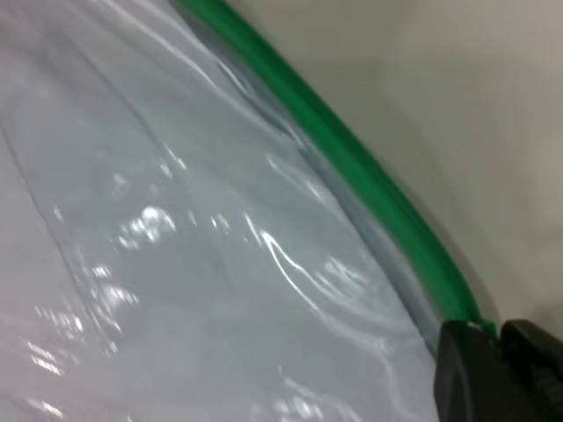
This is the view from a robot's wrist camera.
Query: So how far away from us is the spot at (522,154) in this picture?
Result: ~153 millimetres.
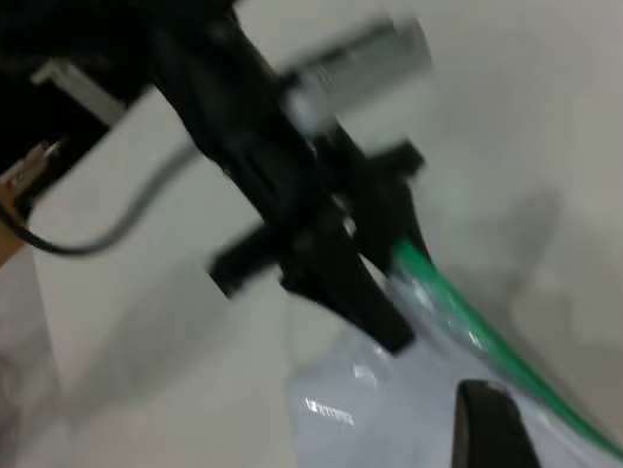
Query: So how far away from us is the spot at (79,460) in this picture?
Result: ~624 millimetres.
